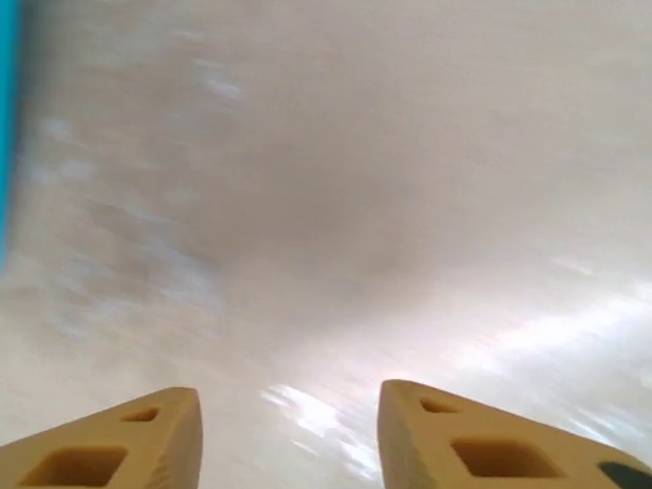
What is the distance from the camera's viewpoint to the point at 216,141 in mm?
113

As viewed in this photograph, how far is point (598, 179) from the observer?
0.380ft

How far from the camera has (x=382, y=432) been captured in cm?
9.7

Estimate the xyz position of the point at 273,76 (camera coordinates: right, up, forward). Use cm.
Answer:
(-1.1, 3.5, 10.9)

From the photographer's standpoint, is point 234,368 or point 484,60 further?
point 234,368

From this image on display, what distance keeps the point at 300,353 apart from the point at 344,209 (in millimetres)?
36

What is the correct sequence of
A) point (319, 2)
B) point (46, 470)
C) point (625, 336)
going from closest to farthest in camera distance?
point (46, 470)
point (319, 2)
point (625, 336)

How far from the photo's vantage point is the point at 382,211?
117mm

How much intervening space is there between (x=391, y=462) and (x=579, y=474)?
0.03m

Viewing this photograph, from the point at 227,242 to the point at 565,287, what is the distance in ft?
0.25

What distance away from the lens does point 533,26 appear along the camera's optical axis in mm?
107

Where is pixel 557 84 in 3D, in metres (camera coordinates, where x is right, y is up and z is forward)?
(0.047, 0.033, 0.110)

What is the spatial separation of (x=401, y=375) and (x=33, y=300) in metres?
0.09

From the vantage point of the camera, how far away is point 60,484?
0.233ft

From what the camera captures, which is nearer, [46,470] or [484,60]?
[46,470]

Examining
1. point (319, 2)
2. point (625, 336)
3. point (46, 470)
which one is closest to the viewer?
point (46, 470)

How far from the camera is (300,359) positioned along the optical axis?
128 mm

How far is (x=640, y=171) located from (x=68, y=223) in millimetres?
126

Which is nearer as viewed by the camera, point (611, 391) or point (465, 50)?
point (465, 50)

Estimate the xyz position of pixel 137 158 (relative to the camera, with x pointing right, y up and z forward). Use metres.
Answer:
(-0.042, 0.019, 0.113)

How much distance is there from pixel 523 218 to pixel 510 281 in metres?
0.01

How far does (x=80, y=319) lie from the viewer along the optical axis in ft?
0.41

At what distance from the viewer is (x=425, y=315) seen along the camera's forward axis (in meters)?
0.12
